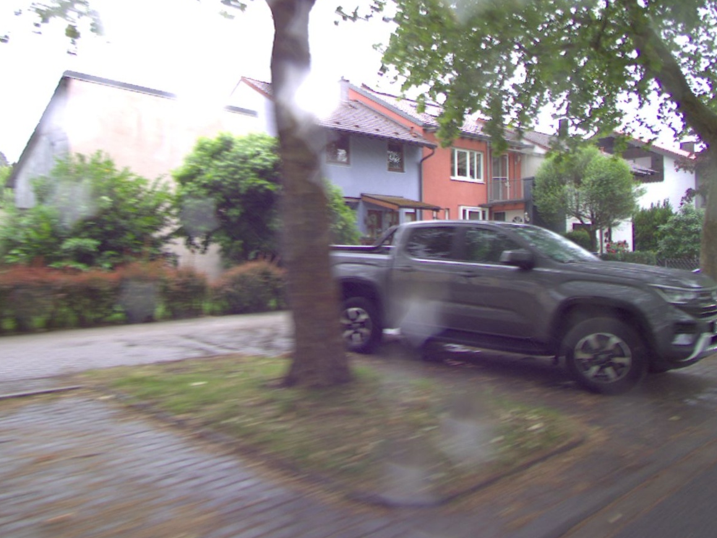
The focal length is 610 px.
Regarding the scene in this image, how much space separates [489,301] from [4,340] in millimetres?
6813

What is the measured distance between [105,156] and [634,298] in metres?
15.2

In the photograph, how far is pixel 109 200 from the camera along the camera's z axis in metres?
14.0

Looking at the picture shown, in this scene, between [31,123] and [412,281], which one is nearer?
[412,281]

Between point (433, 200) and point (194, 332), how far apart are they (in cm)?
1976

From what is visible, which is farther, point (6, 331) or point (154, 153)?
point (154, 153)

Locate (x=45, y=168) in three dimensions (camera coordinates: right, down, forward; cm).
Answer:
(-948, -294, 1755)

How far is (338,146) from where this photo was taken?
24300 millimetres

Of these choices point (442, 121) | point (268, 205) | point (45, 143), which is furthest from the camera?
point (45, 143)

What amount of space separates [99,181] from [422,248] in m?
10.1

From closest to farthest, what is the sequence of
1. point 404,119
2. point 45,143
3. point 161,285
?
point 161,285, point 45,143, point 404,119

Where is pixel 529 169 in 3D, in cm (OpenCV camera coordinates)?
(899, -510, 3371)

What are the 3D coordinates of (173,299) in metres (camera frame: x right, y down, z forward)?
(-3.61, 0.58, 11.70)

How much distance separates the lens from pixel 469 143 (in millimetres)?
30059

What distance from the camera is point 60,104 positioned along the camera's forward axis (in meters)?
16.9

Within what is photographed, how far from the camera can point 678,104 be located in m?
17.6

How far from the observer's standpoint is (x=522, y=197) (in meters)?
29.3

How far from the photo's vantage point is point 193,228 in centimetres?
1627

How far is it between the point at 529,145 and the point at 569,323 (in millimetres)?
28223

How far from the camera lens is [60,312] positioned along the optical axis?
10.1m

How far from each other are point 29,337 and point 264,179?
24.0ft

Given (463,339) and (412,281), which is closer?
(463,339)

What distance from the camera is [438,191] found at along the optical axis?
93.2ft
